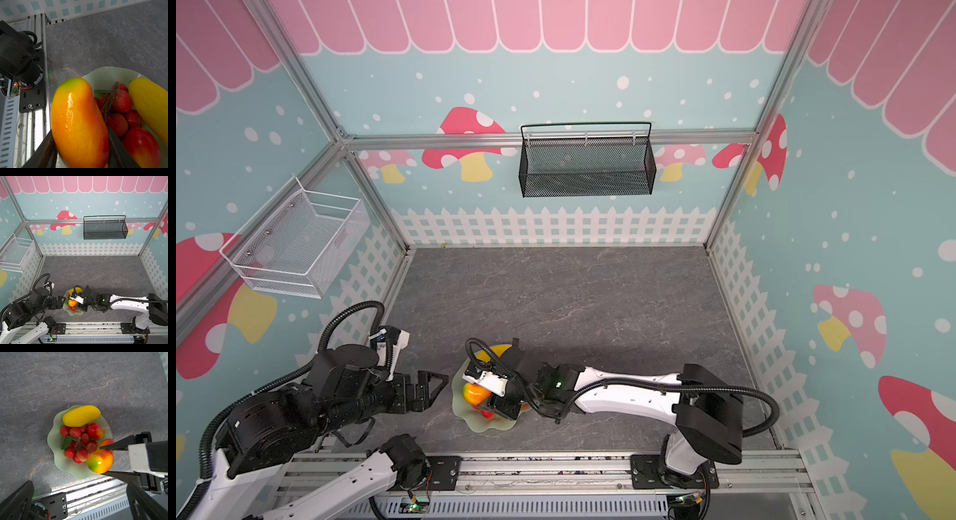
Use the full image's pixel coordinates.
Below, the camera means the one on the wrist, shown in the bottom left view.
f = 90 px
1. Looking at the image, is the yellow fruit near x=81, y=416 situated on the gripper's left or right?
Right
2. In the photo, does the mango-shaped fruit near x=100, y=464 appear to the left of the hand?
No
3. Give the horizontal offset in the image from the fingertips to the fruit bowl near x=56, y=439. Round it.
Left 7 centimeters
